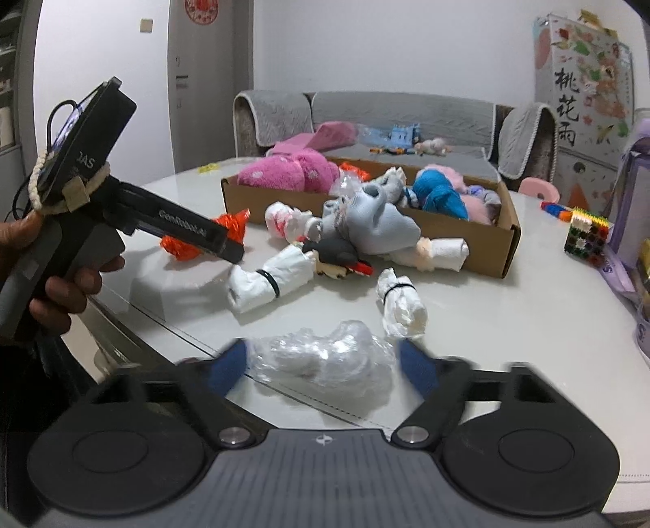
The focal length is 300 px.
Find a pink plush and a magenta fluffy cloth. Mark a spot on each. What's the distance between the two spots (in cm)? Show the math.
Pink plush: pixel (283, 173), depth: about 32.6 cm
Magenta fluffy cloth: pixel (321, 173), depth: about 36.0 cm
Gap in the image plane: about 4.4 cm
Depth gap = 36.0 - 32.6 = 3.4 cm
Straight-line distance = sqrt(gap in the image plane^2 + depth gap^2) = sqrt(4.4^2 + 3.4^2) = 5.6 cm
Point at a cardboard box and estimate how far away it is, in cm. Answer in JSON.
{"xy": [492, 244], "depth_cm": 22.1}
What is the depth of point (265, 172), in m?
0.318
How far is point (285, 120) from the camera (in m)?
1.568
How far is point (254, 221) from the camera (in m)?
0.340
